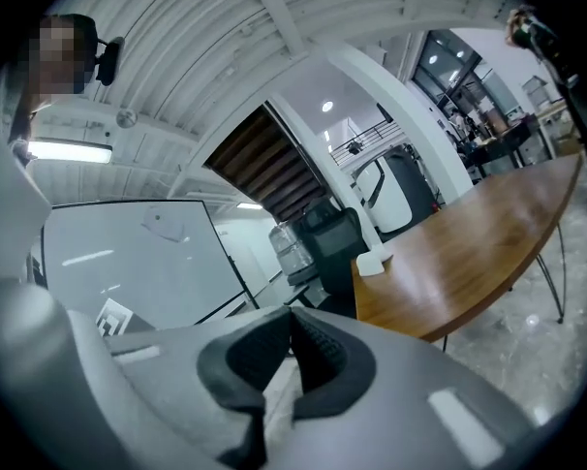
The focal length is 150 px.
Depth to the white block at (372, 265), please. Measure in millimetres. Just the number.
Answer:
469
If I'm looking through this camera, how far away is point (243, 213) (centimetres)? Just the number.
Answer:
421.3
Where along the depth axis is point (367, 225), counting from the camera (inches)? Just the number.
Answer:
50.1
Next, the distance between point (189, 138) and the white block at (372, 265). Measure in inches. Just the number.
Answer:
91.7
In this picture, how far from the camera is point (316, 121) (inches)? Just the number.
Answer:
189.0
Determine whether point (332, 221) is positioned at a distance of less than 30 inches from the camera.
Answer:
nope
